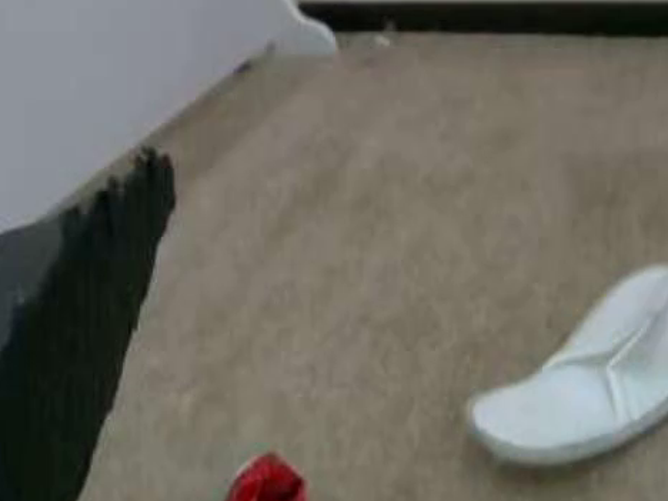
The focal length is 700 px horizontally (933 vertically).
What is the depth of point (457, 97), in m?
1.118
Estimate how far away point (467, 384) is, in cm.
61.3
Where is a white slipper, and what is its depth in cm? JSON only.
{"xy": [641, 353], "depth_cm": 57.2}
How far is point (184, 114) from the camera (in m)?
1.182
